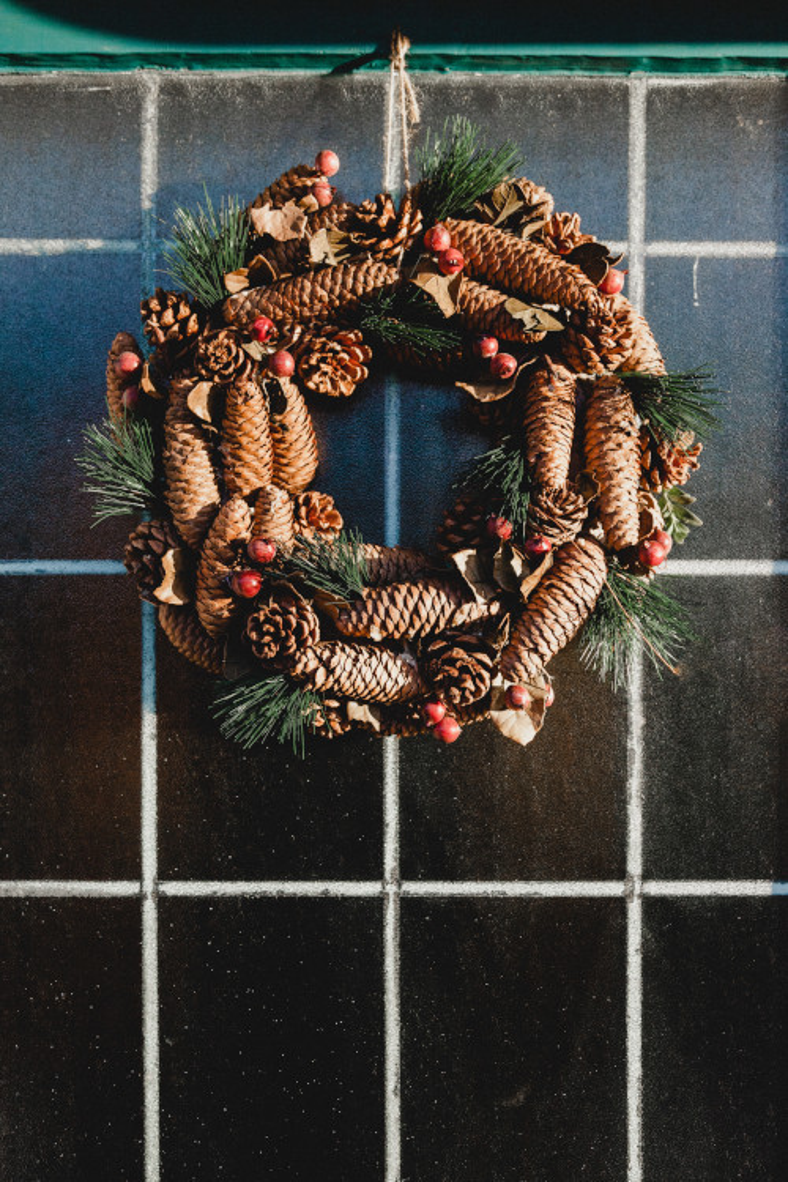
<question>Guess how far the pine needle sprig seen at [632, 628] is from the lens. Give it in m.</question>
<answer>0.67 m</answer>
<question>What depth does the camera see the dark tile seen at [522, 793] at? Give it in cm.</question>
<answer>74 cm</answer>
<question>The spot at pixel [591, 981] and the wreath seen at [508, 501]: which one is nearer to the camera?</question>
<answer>The wreath seen at [508, 501]</answer>
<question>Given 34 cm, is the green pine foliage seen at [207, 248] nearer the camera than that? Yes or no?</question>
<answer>No</answer>
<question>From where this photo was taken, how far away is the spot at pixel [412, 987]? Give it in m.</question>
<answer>0.74 m</answer>
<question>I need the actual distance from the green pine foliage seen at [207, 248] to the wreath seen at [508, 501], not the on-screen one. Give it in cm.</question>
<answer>23 cm</answer>
